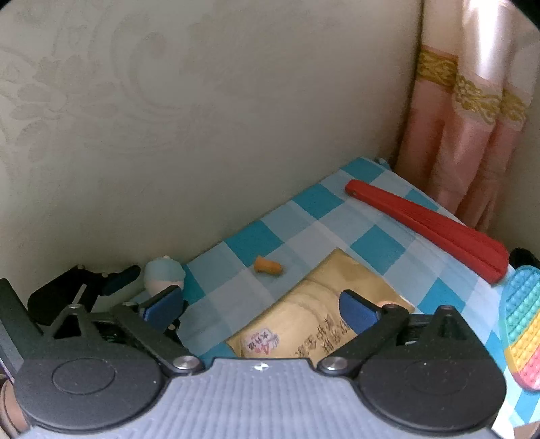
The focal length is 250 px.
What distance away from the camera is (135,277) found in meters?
0.24

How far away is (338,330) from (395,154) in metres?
0.49

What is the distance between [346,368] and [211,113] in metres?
0.22

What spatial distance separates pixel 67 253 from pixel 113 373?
20.9 centimetres

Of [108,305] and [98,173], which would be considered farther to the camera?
[108,305]

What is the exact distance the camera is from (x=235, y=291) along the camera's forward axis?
27.8 cm

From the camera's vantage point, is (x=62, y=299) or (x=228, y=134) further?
(x=228, y=134)

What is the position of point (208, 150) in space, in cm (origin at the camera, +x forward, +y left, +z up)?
(23.1, 5.2, 7.9)

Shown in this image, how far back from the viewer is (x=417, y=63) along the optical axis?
34.7cm

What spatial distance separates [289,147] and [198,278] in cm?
19.5

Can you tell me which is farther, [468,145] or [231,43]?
[468,145]

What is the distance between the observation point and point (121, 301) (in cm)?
27.1

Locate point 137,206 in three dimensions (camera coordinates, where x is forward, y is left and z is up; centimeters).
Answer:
(21.7, 11.9, 2.4)

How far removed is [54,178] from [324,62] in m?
0.30

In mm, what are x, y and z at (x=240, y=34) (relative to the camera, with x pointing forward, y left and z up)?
(167, 19, 170)

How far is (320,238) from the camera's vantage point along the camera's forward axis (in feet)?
1.03

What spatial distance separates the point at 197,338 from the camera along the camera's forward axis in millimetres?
244

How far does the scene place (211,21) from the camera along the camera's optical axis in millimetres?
144

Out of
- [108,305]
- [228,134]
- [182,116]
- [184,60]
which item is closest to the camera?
[184,60]

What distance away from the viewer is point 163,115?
7.04 inches

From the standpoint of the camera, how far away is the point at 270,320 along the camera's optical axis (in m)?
0.19

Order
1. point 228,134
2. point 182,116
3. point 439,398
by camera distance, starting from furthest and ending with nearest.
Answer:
point 228,134 > point 182,116 > point 439,398

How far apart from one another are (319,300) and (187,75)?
0.21 meters
